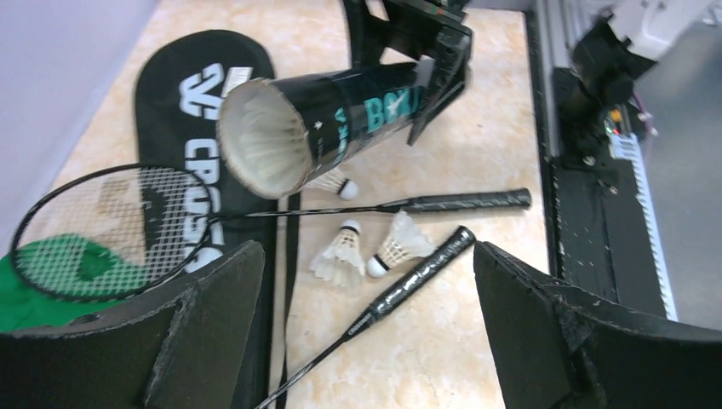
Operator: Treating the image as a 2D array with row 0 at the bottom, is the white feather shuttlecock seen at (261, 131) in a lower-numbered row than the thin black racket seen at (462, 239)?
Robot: No
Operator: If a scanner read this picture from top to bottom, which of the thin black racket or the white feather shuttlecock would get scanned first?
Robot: The white feather shuttlecock
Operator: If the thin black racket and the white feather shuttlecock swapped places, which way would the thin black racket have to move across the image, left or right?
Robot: Left
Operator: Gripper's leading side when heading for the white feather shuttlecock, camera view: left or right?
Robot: Left
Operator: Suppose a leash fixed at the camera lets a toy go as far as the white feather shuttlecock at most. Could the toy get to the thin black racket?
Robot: No
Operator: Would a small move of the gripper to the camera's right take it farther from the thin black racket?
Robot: No
